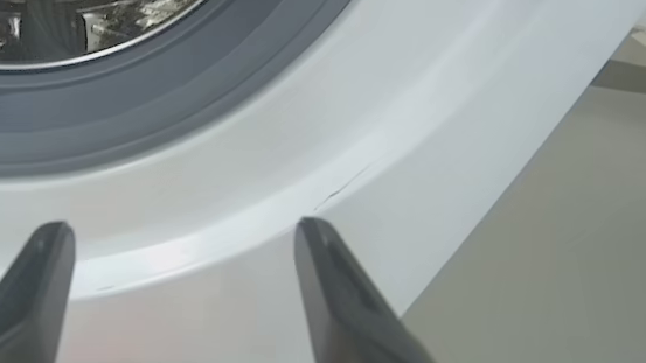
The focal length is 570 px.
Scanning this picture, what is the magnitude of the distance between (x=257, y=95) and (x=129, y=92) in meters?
0.065

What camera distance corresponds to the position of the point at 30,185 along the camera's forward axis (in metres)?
0.243

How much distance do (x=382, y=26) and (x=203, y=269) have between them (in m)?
0.151

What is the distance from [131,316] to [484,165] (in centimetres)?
20.3

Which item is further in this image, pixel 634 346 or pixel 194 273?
pixel 634 346

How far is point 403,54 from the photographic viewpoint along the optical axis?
28.6 centimetres

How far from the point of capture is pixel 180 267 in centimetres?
29.8

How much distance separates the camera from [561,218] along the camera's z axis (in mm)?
1159

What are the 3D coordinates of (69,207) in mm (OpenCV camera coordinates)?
(-122, 13, 259)

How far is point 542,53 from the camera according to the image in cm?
29.2

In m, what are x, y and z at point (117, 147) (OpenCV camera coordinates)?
(-0.093, -0.016, 0.250)

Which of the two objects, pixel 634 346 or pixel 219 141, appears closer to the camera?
pixel 219 141

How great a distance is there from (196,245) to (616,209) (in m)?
1.165

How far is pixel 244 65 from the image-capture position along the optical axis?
269 mm

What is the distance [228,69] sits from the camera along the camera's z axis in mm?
272

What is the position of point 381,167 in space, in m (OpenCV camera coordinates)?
(0.028, -0.007, 0.296)

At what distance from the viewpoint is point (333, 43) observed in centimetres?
26.9

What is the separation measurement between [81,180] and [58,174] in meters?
0.011

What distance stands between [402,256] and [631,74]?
54.86 inches

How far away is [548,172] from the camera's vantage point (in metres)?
1.244
